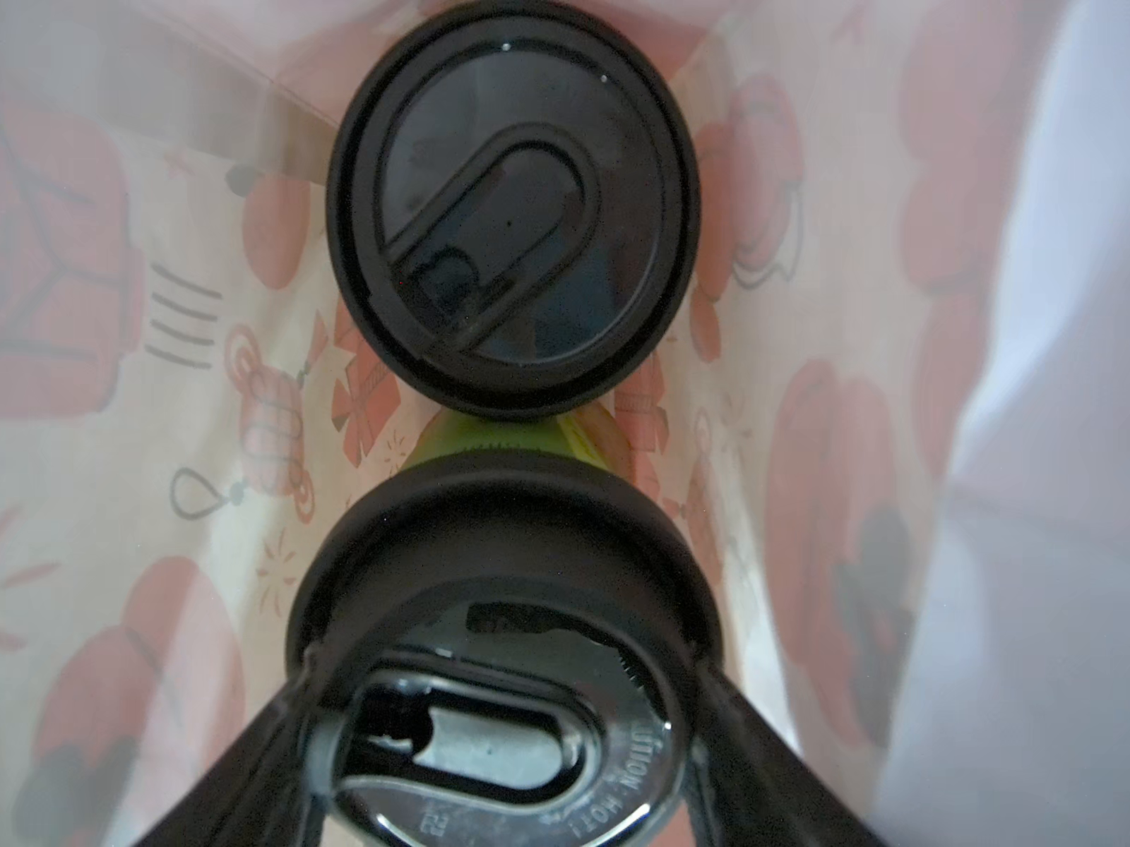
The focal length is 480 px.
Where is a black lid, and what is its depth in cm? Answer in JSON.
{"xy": [513, 186], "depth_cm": 9.0}
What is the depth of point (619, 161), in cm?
8.9
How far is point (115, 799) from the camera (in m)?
0.087
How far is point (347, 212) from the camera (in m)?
0.094
